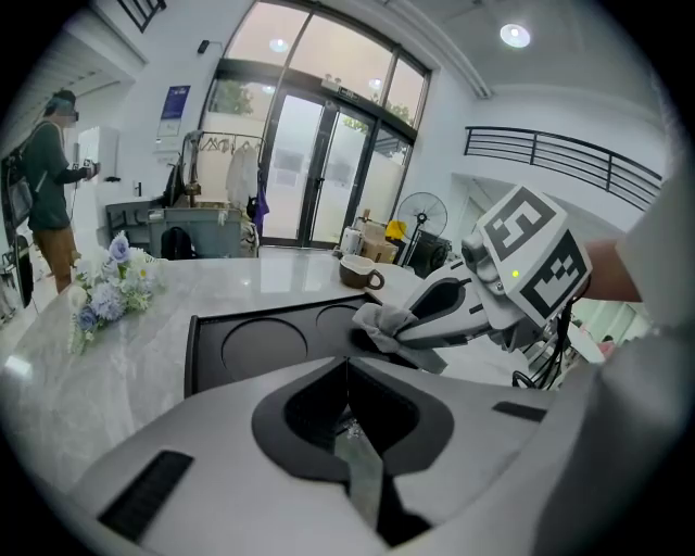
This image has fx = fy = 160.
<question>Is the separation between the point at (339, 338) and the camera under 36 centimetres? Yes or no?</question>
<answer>Yes</answer>
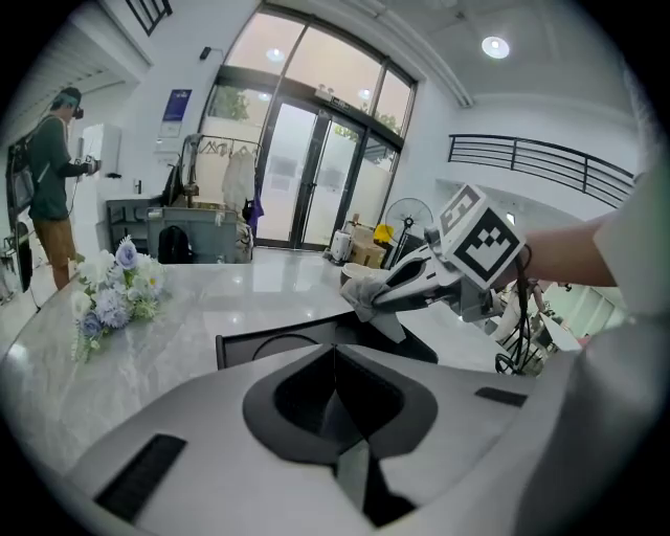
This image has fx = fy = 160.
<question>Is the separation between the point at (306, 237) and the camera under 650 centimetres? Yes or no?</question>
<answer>Yes</answer>
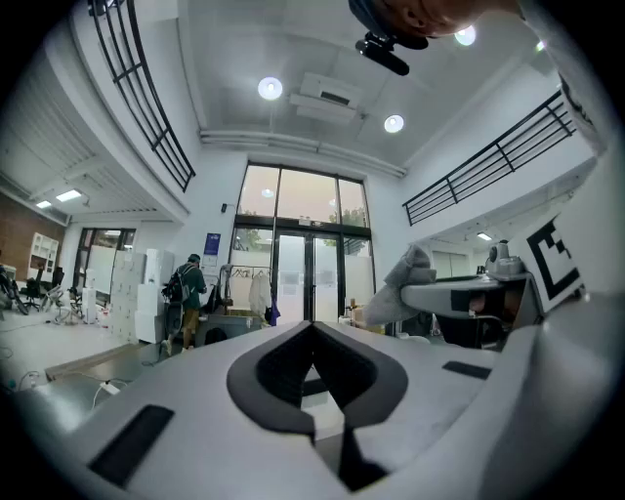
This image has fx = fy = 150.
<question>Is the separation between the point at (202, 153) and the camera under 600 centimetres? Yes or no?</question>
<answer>Yes</answer>
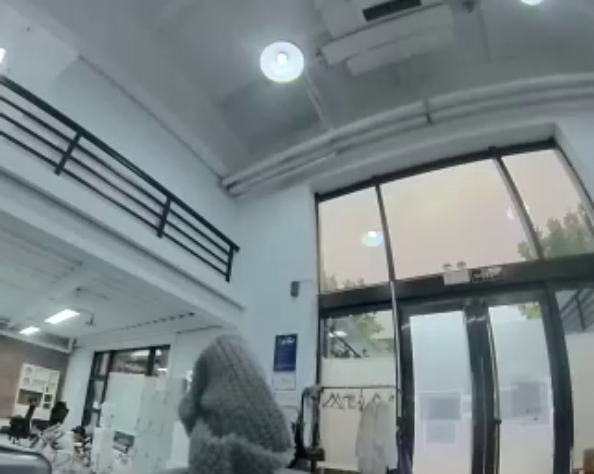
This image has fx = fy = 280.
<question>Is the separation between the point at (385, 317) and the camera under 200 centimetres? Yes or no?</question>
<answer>No</answer>
